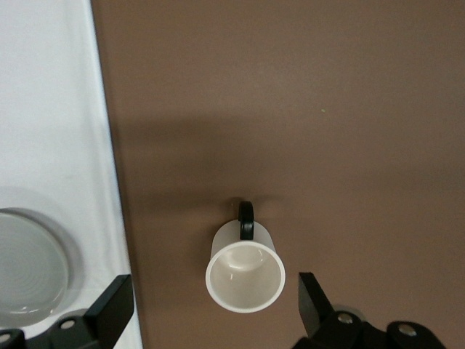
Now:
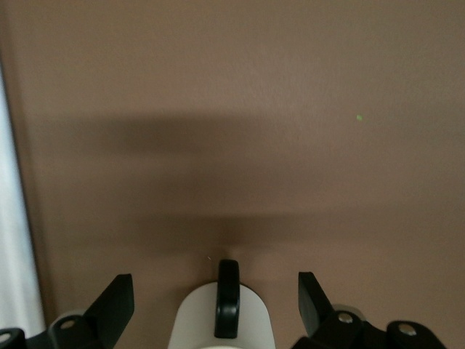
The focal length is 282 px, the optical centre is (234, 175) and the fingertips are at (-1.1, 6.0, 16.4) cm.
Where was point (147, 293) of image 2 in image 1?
[192, 229]
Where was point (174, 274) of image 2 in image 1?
[208, 217]
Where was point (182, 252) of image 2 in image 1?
[214, 201]
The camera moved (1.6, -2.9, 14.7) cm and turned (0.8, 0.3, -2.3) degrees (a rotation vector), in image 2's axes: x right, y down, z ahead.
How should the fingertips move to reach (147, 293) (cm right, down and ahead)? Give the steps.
Match in image 1: (192, 229)
Lens distortion: small
With the camera's turn undone = (192, 229) rotated by (-0.8, -0.3, 2.3) degrees = (188, 231)
Disparity in y = 231 - 293 = -62 px
Pixels from centre = 231 - 175 = 56 px
Depth = (focal length * move down - pixels from centre * move ahead) / disparity = (282 * (-2.9) - 56 * 14.7) / (-62) = (-817.8 - 823.2) / (-62) = -1641 / (-62) = 26.5 cm
Right of the camera = (x - centre x) * depth / focal length = (147 - 234) * 26.5 / 282 = -8.2 cm
Down from the camera = (y - centre y) * depth / focal length = (293 - 175) * 26.5 / 282 = 11.1 cm
From the fingertips = (right, down, depth) - fingertips = (-8.2, 11.1, 26.5) - (-1.1, 6.0, 16.4) = (-7.1, 5.1, 10.1) cm
Between the fingers? no
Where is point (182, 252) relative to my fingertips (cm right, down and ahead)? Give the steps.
Match in image 1: (214, 201)
Lens distortion: small
With the camera's turn undone = (214, 201) rotated by (-0.8, -0.3, 2.3) degrees = (211, 204)
Disparity in y = 204 - 252 = -48 px
Pixels from centre = 204 - 175 = 29 px
Depth = (focal length * move down - pixels from centre * move ahead) / disparity = (282 * (-2.9) - 29 * 14.7) / (-48) = (-817.8 - 426.3) / (-48) = -1244.1 / (-48) = 25.9 cm
Right of the camera = (x - centre x) * depth / focal length = (182 - 234) * 25.9 / 282 = -4.8 cm
Down from the camera = (y - centre y) * depth / focal length = (252 - 175) * 25.9 / 282 = 7.1 cm
From the fingertips = (right, down, depth) - fingertips = (-4.8, 7.1, 25.9) - (-1.1, 6.0, 16.4) = (-3.7, 1.1, 9.5) cm
Between the fingers? no
